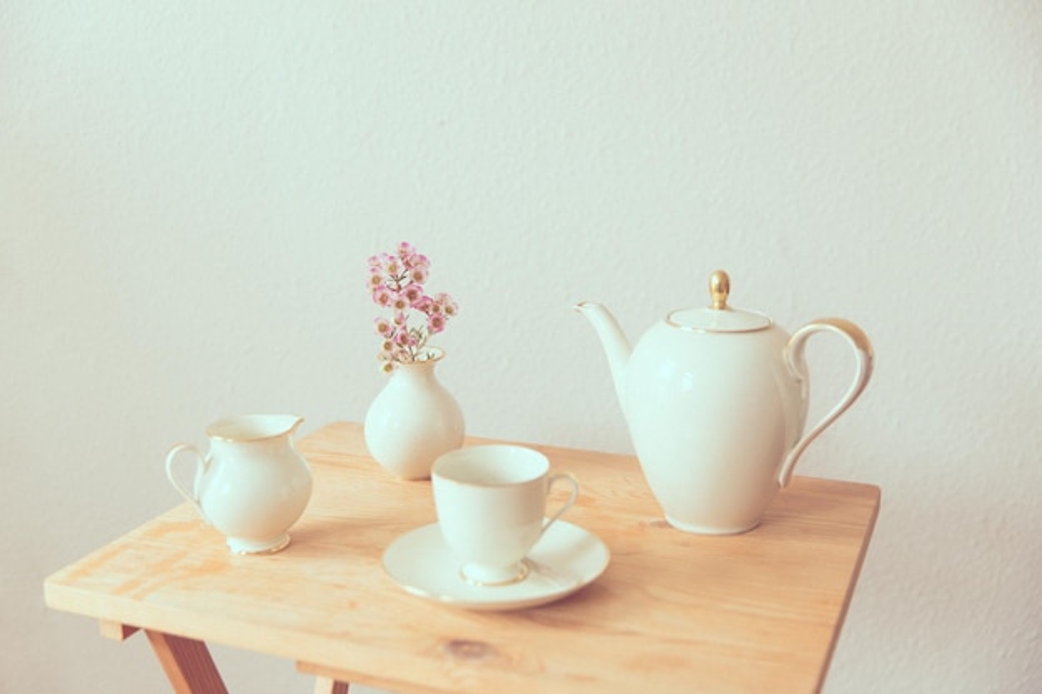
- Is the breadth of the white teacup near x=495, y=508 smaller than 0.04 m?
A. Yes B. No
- B
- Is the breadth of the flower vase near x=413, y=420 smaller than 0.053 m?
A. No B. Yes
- A
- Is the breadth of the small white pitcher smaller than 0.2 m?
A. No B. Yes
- B
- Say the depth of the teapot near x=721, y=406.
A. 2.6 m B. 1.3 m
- B
